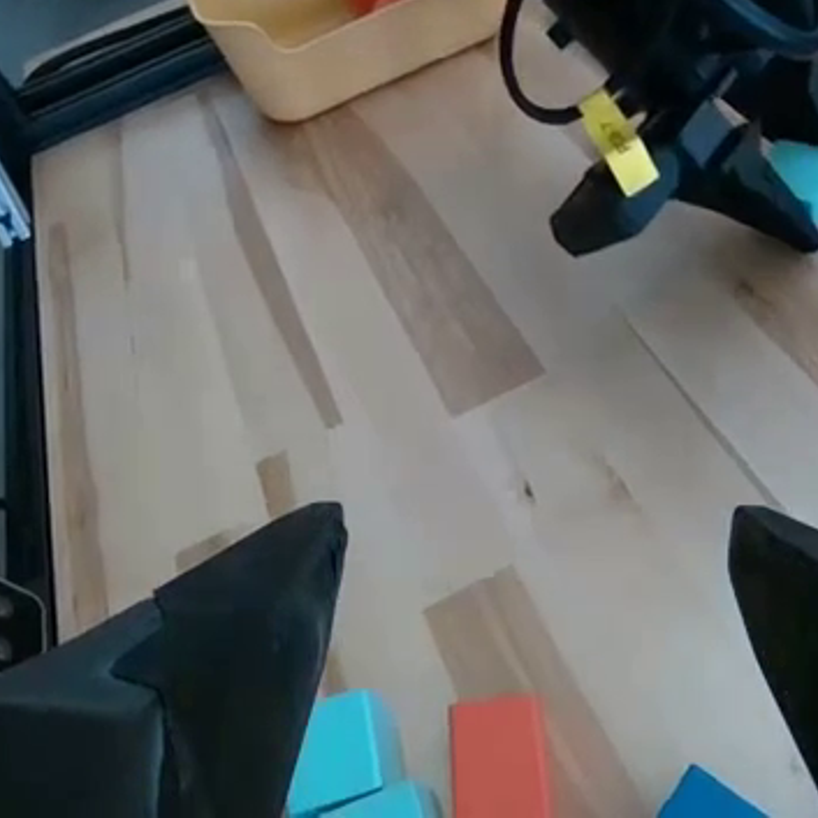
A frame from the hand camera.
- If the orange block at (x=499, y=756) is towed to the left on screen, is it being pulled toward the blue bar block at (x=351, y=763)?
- Yes.
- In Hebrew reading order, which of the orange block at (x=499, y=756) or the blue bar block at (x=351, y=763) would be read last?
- The blue bar block.
